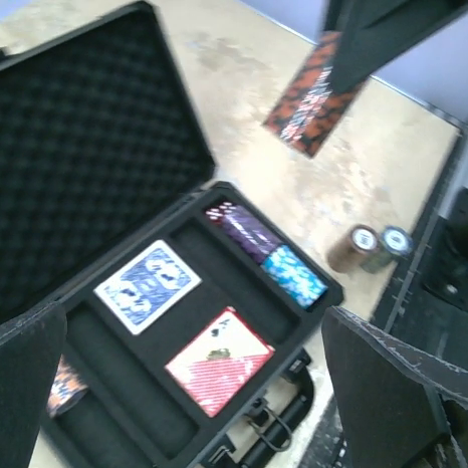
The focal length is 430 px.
> Lateral offset, tool tip to the case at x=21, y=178, in millimetres? Roughly is fine. Positive means right.
-178
> How far forward, along the gripper's axis, is the case from the tips of the jaws, in millimetres? Roughly is fine.
243
